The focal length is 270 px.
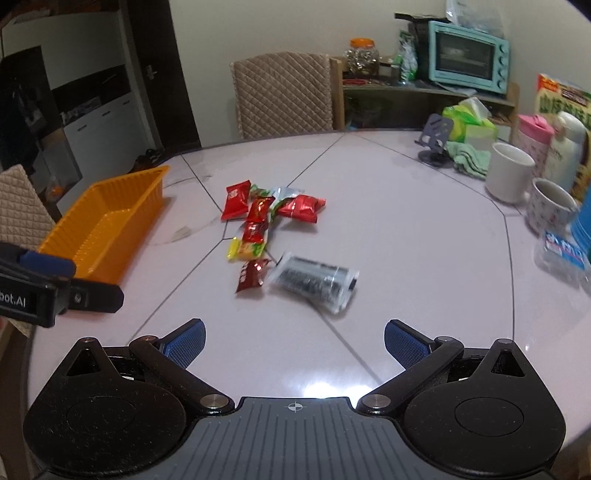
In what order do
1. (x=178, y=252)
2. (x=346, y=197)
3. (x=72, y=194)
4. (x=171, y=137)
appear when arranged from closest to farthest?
(x=178, y=252) < (x=346, y=197) < (x=72, y=194) < (x=171, y=137)

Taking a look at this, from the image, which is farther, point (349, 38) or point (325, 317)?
point (349, 38)

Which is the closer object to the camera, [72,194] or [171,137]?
[72,194]

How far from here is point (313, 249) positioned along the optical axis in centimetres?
34.7

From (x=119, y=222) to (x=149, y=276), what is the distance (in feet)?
0.665

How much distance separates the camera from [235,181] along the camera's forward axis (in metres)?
0.506

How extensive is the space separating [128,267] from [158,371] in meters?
0.362

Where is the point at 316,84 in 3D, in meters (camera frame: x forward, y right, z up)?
(1.044, 0.090, 0.748)

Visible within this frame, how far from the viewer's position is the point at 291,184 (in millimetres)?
471

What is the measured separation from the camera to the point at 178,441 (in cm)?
4.1

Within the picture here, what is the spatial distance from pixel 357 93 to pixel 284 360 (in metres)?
1.438

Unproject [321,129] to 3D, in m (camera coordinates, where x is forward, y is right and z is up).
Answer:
(1.172, 0.117, 0.576)

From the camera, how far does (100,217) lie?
47.3cm

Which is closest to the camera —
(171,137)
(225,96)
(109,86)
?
(225,96)

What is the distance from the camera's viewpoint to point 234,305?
0.967ft

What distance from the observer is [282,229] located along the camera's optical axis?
1.257ft

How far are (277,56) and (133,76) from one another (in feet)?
7.977

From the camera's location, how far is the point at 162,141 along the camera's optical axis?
2915mm

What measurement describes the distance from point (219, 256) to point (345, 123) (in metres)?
1.029

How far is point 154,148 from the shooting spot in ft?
9.419

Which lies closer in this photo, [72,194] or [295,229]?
[295,229]

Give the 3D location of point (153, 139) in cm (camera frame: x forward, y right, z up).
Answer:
(279.6, -171.4, 139.5)

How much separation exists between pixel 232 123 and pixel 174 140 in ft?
6.522
